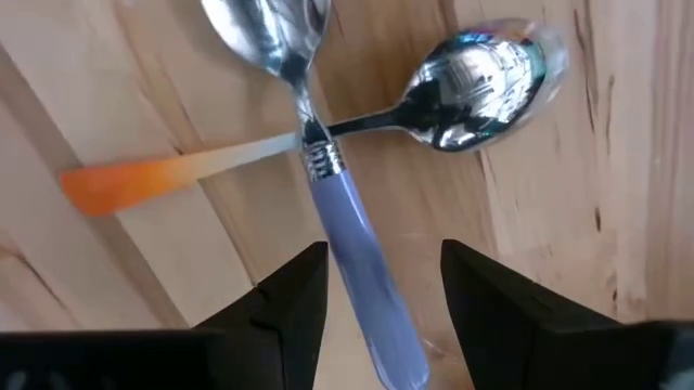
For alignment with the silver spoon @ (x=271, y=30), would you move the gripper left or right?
Left
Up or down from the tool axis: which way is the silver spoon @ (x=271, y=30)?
Up
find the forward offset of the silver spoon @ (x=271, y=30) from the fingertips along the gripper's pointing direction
15 mm
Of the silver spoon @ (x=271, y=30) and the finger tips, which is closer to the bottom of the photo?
The finger tips
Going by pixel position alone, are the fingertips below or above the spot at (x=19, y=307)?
Above
